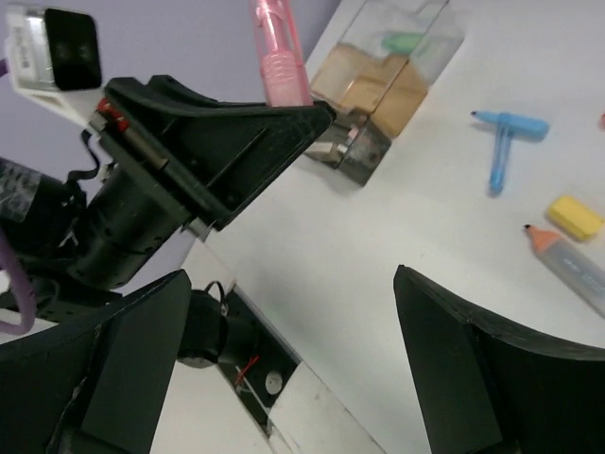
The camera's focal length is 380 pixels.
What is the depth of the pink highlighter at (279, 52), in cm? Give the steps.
Real span ≈ 2.3 cm
Endpoints: (259, 56), (300, 48)
Span in the image = sqrt((300 - 259)^2 + (56 - 48)^2) = 42 px
Distance from the camera = focal length * real span / span in the image = 380 * 2.3 / 42 = 20.8 cm
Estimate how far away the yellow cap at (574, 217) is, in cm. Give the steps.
Real span ≈ 2.6 cm
Endpoints: (565, 231), (583, 204)
Span in the image = sqrt((583 - 565)^2 + (231 - 204)^2) = 32 px
Distance from the camera = focal length * real span / span in the image = 380 * 2.6 / 32 = 30.9 cm
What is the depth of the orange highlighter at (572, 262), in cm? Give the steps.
Real span ≈ 2.6 cm
Endpoints: (559, 277), (580, 254)
Span in the image = sqrt((580 - 559)^2 + (277 - 254)^2) = 31 px
Distance from the camera = focal length * real span / span in the image = 380 * 2.6 / 31 = 31.9 cm
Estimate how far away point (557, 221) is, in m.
0.331
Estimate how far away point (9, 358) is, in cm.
6.5
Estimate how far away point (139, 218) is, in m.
0.234
